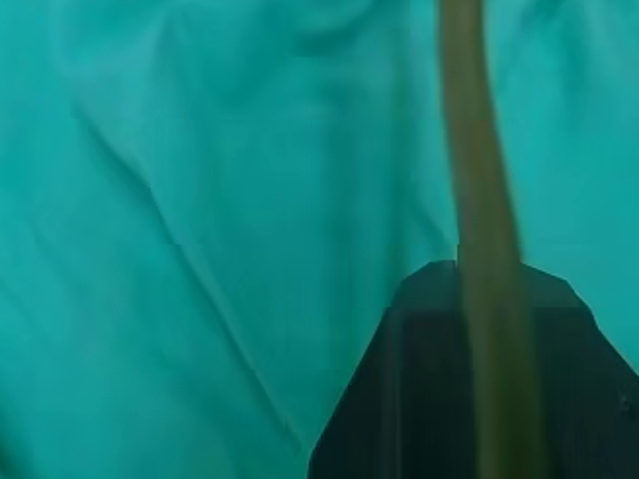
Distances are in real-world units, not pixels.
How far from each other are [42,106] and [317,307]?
0.085 metres

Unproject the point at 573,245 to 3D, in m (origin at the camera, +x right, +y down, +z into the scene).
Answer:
(0.050, 0.001, 0.147)

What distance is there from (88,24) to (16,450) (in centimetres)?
9.6

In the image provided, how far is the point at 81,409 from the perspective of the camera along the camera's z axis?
0.158 meters

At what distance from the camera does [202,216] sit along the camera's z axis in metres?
0.162

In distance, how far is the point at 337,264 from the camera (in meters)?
0.156

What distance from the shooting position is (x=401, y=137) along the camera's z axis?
17.2 cm

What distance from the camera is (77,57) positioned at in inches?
7.24

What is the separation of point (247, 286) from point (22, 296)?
0.166 ft

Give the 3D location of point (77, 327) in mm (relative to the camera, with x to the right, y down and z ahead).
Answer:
(-49, 18, 165)

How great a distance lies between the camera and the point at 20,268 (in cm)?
17.4

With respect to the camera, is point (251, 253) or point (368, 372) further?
point (251, 253)

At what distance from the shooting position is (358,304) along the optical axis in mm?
151

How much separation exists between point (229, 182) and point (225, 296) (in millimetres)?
26

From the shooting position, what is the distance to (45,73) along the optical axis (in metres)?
0.188

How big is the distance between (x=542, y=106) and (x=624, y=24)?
0.035 meters

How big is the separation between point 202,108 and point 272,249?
0.124 feet

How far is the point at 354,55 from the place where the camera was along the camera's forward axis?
179 mm

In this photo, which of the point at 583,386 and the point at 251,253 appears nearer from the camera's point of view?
the point at 583,386

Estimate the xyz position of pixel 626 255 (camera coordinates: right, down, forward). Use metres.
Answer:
(0.060, 0.003, 0.146)
